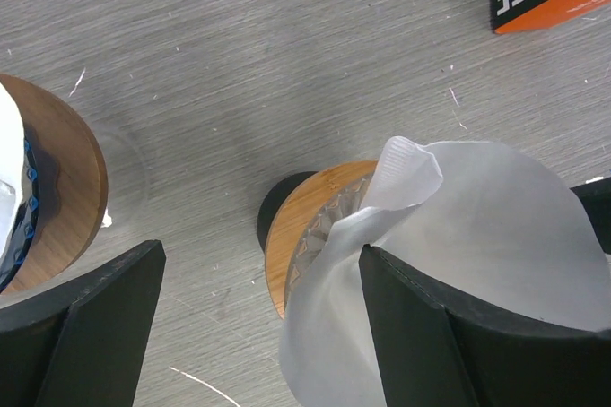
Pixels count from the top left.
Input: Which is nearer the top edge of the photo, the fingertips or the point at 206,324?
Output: the fingertips
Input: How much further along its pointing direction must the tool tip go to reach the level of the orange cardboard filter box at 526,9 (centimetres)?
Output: 21.9
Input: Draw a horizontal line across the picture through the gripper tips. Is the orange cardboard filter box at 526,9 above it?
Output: yes
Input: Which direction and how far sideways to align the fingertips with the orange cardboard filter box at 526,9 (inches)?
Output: 7.9 to the right
